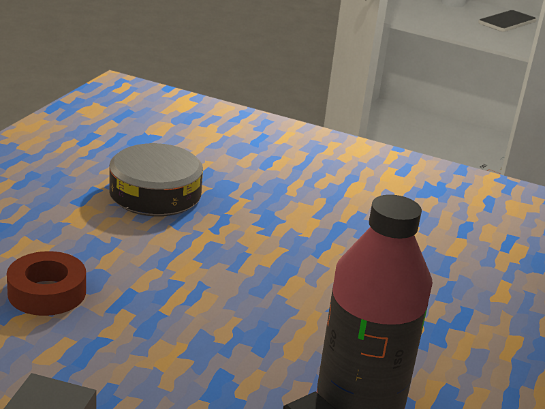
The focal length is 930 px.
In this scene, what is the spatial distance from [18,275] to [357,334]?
0.277 meters

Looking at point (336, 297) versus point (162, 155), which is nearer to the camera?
point (336, 297)

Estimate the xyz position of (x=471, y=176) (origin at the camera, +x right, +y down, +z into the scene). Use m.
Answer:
(0.206, -0.029, 0.963)

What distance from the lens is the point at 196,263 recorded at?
772 mm

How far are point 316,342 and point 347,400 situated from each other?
0.103 meters

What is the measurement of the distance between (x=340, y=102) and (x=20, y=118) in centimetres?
124.2

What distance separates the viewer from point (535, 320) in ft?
2.453

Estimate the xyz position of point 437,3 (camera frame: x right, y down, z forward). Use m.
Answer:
(0.380, -0.461, 2.132)

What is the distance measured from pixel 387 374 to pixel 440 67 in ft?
5.892

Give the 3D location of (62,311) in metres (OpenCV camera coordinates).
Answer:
(-0.158, 0.080, 0.695)

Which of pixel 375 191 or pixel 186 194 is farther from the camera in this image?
pixel 375 191

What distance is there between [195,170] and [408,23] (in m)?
1.252

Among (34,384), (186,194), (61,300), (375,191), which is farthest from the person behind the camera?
(375,191)

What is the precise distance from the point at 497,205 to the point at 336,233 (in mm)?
182

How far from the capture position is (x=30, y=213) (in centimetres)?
81.4

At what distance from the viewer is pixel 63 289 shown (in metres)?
0.690

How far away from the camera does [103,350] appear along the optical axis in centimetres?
66.4

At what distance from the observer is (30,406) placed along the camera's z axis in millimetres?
546

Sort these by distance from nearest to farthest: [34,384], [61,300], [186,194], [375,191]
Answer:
[34,384]
[61,300]
[186,194]
[375,191]

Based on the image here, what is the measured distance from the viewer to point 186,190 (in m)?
0.827

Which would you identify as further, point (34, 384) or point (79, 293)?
point (79, 293)

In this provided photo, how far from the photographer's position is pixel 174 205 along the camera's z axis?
827 millimetres

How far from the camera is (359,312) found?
1.847 ft
